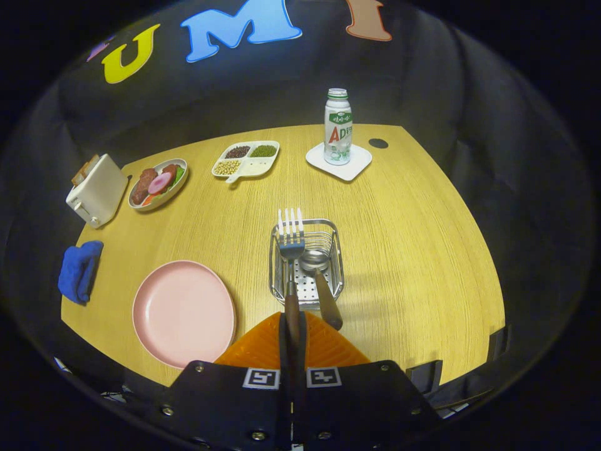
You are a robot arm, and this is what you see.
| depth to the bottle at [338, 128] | 0.361 m |
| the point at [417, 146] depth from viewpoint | 0.498 m |
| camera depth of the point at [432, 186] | 0.389 m |
